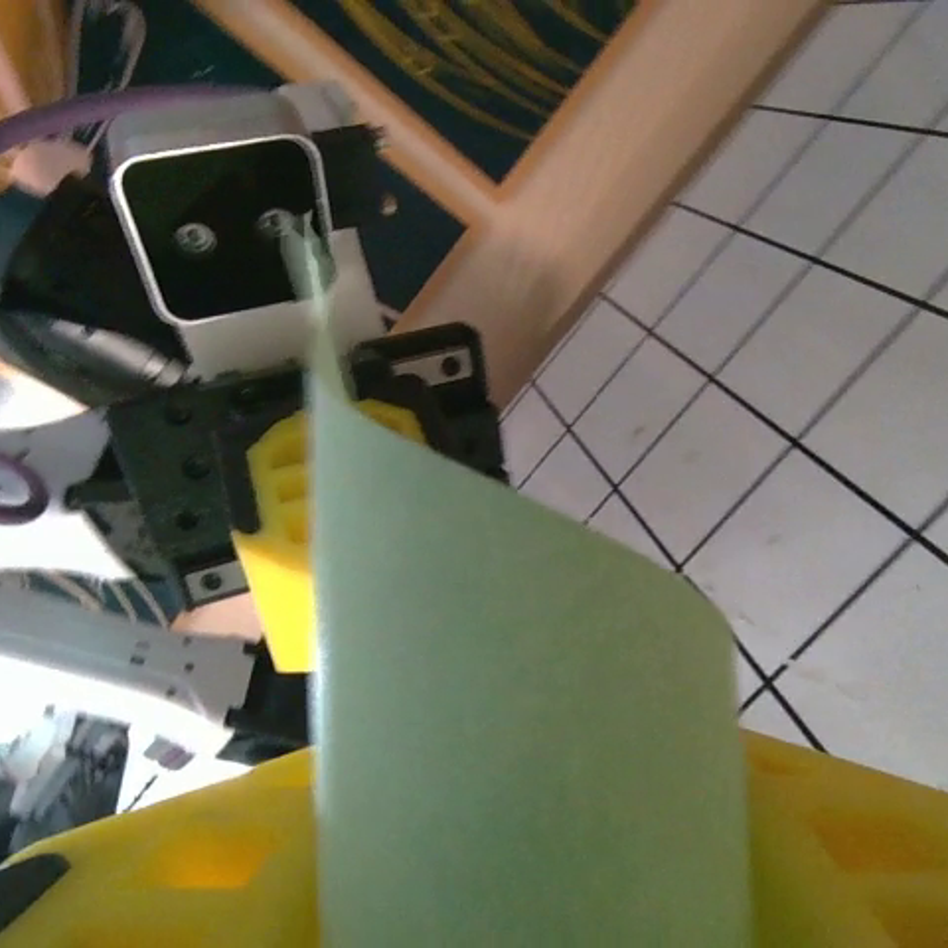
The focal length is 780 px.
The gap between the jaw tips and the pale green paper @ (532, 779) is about 4 centimeters.
